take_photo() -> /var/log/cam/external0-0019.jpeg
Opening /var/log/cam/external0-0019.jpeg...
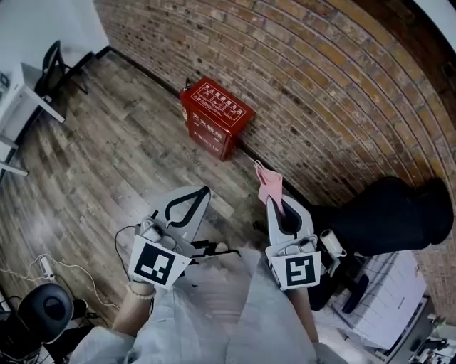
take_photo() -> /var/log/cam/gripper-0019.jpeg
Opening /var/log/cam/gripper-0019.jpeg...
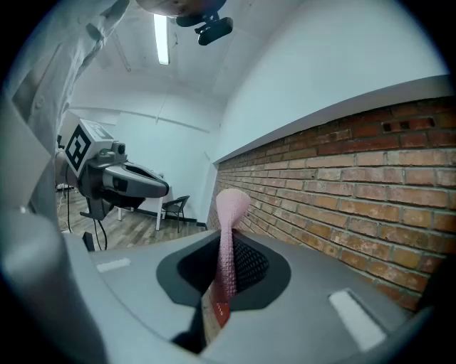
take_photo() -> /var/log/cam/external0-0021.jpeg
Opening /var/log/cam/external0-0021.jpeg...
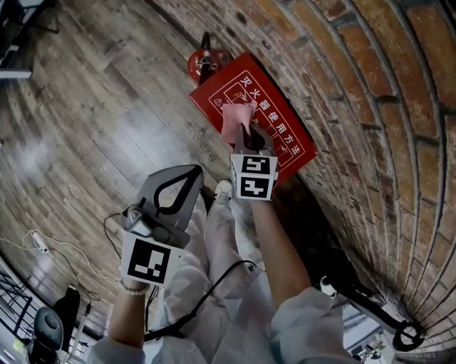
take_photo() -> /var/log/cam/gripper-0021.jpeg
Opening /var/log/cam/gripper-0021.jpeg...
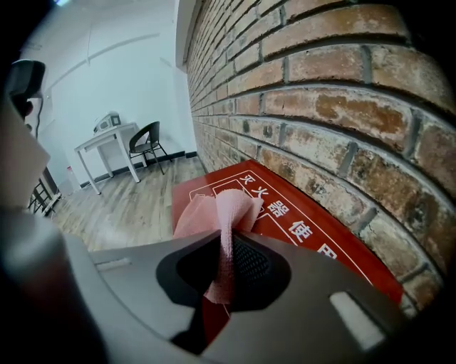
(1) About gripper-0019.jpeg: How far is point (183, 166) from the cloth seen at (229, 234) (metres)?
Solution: 2.33 m
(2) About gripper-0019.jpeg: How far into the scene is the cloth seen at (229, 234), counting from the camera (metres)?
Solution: 0.10 m
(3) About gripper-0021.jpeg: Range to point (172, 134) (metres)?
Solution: 1.56 m
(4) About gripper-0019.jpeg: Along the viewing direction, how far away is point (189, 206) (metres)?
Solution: 2.27 m
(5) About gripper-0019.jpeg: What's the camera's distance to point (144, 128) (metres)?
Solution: 1.90 m
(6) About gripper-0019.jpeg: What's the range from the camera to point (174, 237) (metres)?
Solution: 1.56 m
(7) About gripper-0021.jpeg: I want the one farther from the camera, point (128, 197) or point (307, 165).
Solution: point (128, 197)
